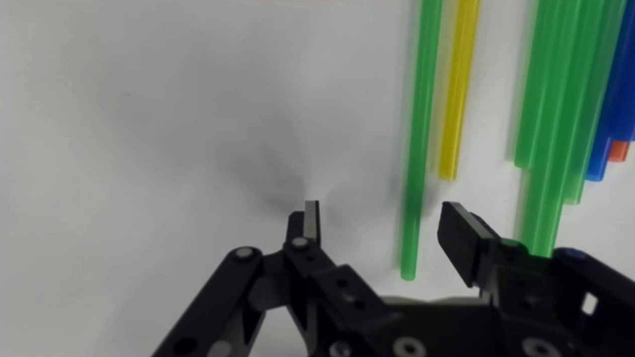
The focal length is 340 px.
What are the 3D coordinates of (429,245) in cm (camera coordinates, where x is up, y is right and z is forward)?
(-3.6, 6.0, 18.5)

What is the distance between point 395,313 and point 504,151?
11.8 cm

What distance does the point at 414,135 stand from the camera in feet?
0.530

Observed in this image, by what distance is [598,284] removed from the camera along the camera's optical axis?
0.330 feet

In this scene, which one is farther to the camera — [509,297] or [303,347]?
[303,347]

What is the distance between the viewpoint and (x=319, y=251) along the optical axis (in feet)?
0.376

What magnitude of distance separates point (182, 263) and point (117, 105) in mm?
87

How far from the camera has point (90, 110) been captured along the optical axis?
0.154 metres

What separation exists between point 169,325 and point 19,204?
0.334ft

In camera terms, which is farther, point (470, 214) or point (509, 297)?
point (470, 214)

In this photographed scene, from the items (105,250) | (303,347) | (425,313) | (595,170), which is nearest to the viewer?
(425,313)

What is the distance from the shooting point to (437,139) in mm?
163

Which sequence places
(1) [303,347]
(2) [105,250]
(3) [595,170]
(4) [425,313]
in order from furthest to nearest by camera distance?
(1) [303,347], (2) [105,250], (3) [595,170], (4) [425,313]

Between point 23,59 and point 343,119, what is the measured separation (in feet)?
0.460

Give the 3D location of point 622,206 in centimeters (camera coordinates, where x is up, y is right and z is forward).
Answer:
(-1.4, 15.5, 17.8)

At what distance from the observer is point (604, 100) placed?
15.2 cm

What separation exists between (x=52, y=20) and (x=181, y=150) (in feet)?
0.236

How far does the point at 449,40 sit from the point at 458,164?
5.7cm

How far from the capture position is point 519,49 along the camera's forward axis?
14.8cm

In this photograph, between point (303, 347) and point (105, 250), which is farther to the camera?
point (303, 347)

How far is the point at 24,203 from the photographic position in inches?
6.77

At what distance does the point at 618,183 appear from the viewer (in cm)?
17.3

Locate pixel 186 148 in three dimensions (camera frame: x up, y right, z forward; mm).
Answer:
(14, -62, 162)
